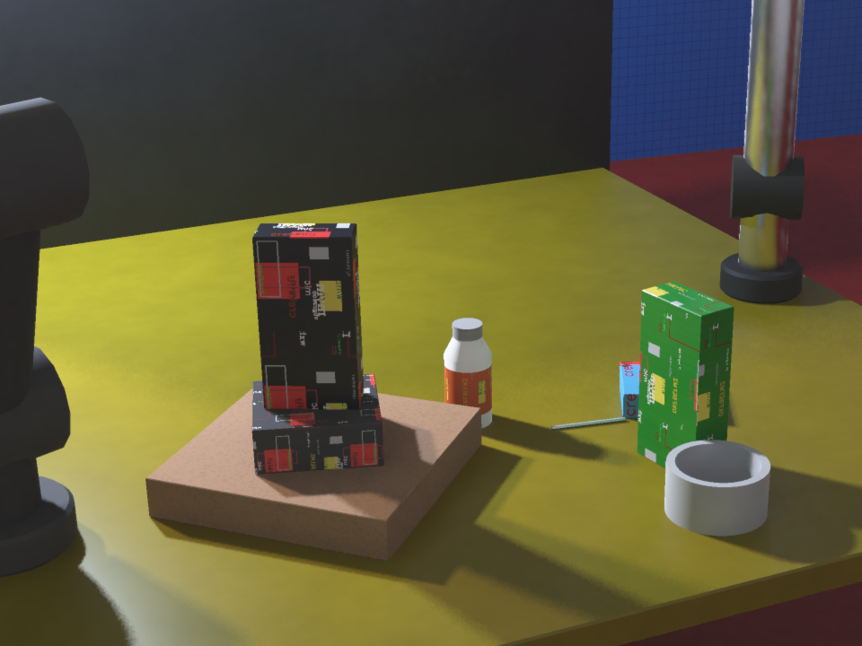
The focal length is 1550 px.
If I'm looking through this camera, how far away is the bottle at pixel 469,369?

1.53 metres.

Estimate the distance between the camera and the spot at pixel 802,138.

4.72 metres.

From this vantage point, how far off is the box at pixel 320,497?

1.35 metres.

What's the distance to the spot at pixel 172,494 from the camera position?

1.39 metres.

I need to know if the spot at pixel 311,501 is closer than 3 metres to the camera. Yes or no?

Yes.

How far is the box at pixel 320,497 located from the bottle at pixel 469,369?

0.25 metres.

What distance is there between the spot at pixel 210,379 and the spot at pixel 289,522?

0.38 metres.

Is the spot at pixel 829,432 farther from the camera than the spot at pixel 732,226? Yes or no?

No.

